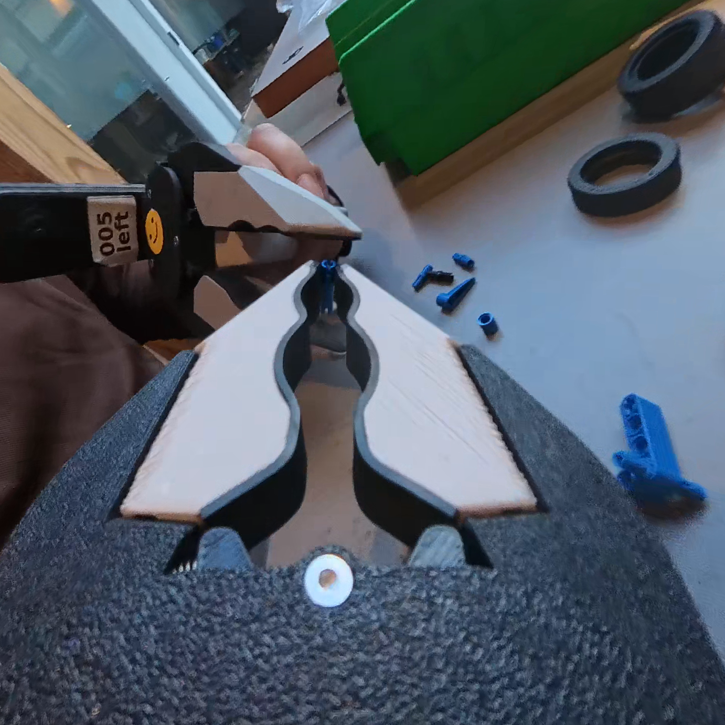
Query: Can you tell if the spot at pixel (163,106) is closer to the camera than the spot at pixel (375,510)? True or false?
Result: False
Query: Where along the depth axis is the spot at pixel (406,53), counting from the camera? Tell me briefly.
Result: The spot at pixel (406,53) sits about 24.3 centimetres away.
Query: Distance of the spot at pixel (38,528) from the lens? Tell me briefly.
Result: Maybe 6.1 centimetres.
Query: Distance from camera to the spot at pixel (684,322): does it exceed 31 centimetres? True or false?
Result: False
